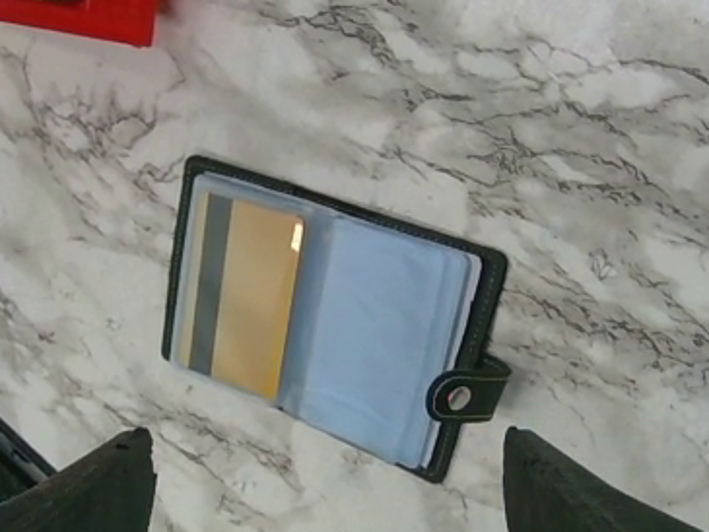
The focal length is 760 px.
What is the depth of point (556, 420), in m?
0.300
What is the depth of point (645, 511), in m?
0.099
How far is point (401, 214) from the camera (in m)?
0.314
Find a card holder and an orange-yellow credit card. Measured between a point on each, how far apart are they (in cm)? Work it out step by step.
Card holder: at (321, 305), depth ≈ 33.0 cm
Orange-yellow credit card: at (243, 251), depth ≈ 33.8 cm
Offset across the image ≈ 4.3 cm
Depth offset = 33.8 - 33.0 = 0.8 cm
Distance = sqrt(offset across the image^2 + depth offset^2) = sqrt(4.3^2 + 0.8^2) = 4.4 cm
